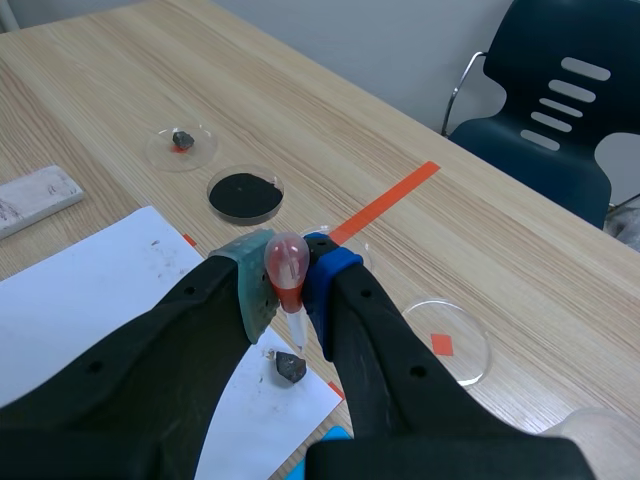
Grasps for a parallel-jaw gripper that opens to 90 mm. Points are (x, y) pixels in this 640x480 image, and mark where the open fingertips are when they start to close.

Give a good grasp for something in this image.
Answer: [[167, 145], [199, 142]]

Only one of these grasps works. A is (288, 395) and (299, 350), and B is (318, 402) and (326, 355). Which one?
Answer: A

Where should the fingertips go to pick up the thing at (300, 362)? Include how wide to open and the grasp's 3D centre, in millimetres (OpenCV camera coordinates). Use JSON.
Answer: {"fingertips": [[284, 396], [296, 348]], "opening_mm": 43, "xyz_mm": [-31, 116, 339]}

